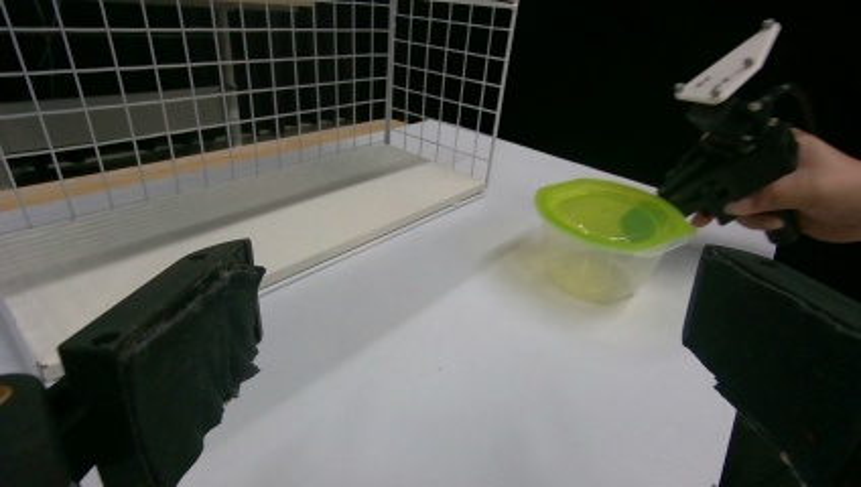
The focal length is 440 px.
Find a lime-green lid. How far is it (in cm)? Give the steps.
Position in the image: (608, 218)
Edge pixels: (537, 207), (689, 224)
Apparent span = √((689 − 537)² + (224 − 207)²) = 153 px
Actual span ≈ 11.0 cm
Distance = focal length × actual span ÷ apparent span = 440 × 11.0 ÷ 153 = 31.6 cm
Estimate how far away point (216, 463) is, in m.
0.194
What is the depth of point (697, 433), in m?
0.234
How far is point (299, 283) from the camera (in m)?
0.315
